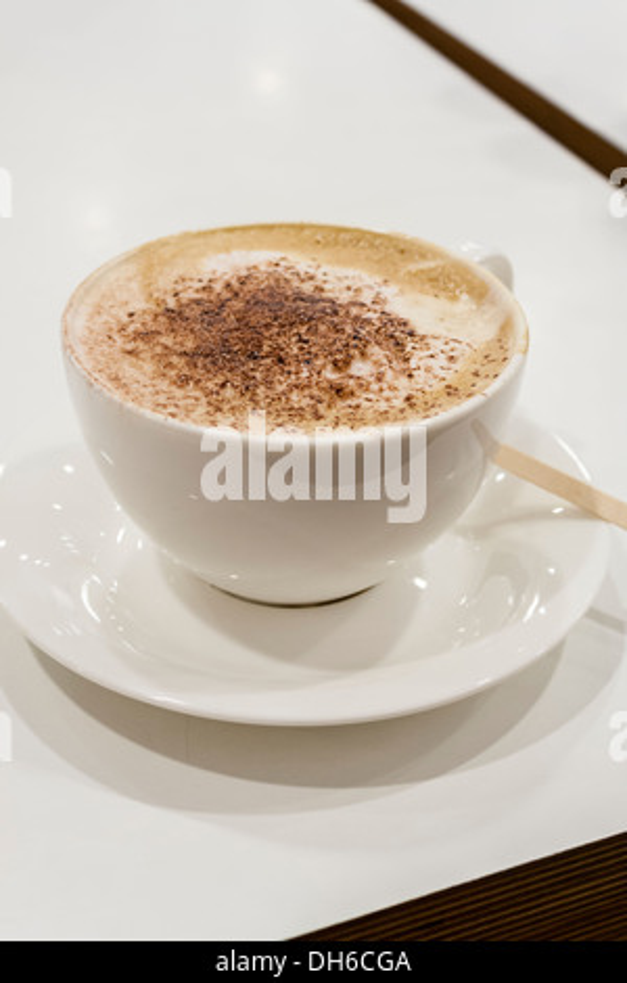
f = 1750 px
The white coffee cup sits 41.4 centimeters from the camera.
Relative to the camera, the cup rim sits at a depth of 41.4 centimeters.
From where the picture was taken, the surface at (88, 586) is about 45.4 centimeters away.
In camera coordinates, the surface at (559, 465) has a depth of 49.5 centimeters.
A string stretched from the cup rim at (320, 431) to the white coffee cup at (291, 526) would measure 2.3 centimeters.
The photo places the surface at (182, 634) at a depth of 44.4 centimeters.
